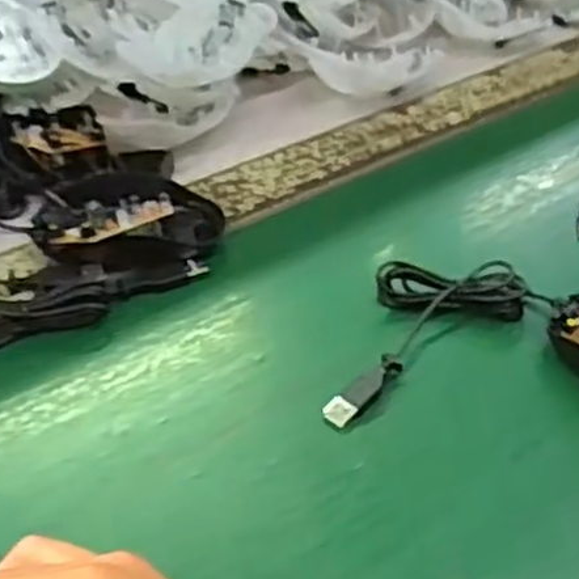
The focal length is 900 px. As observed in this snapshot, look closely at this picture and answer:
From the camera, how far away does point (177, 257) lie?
51.9 cm

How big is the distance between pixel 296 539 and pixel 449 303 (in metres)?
0.175

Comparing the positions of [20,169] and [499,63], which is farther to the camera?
[499,63]

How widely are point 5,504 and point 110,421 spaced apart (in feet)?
0.196

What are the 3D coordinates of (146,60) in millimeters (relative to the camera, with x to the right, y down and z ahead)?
(-79, -128, 530)

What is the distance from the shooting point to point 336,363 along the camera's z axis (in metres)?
0.457

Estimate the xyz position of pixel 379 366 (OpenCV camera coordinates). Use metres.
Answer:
(0.046, 0.039, 0.454)

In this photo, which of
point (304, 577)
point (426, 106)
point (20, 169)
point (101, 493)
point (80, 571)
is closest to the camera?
point (80, 571)

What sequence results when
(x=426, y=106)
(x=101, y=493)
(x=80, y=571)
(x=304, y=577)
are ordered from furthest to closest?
(x=426, y=106)
(x=101, y=493)
(x=304, y=577)
(x=80, y=571)

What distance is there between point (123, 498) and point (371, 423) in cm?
12.0

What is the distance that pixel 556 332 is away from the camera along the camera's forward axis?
0.471 m

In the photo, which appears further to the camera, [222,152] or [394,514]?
[222,152]

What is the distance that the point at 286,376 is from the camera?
450 millimetres

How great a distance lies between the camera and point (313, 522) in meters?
0.389

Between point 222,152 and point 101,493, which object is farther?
point 222,152

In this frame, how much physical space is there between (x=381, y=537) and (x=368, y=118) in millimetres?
339

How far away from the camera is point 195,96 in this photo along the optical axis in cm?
58.4

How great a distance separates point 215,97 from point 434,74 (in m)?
0.173

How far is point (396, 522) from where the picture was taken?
38.8 centimetres

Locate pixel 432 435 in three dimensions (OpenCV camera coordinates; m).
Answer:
(0.070, 0.071, 0.428)

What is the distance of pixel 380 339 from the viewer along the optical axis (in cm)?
47.2

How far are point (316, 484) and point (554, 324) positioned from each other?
6.39 inches

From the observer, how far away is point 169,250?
52.2cm
